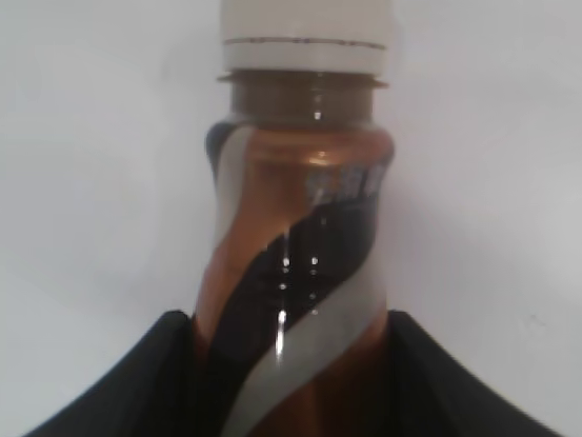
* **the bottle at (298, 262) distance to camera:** 9 centimetres
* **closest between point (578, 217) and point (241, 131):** Point (241, 131)
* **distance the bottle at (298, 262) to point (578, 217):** 10 centimetres
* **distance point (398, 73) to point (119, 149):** 8 centimetres
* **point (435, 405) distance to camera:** 8 centimetres
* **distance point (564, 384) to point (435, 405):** 11 centimetres
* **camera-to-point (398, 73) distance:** 14 centimetres
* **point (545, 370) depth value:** 17 centimetres
